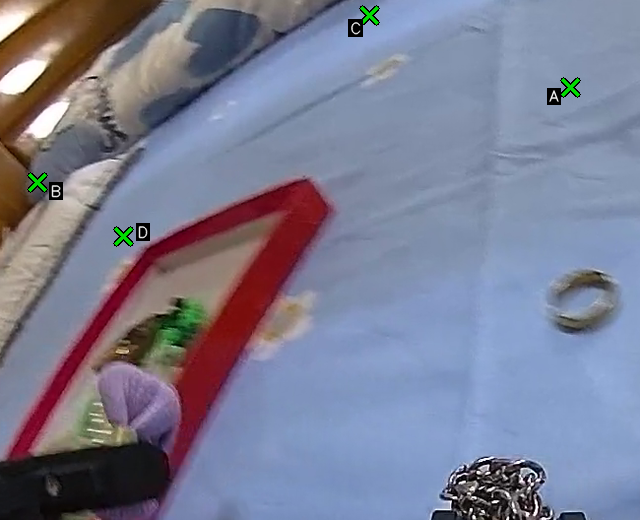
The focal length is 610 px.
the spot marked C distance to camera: 74.1cm.
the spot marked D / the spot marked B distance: 58.4cm.
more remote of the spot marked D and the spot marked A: The spot marked D.
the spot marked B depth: 113.7cm.
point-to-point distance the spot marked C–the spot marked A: 49.1cm.
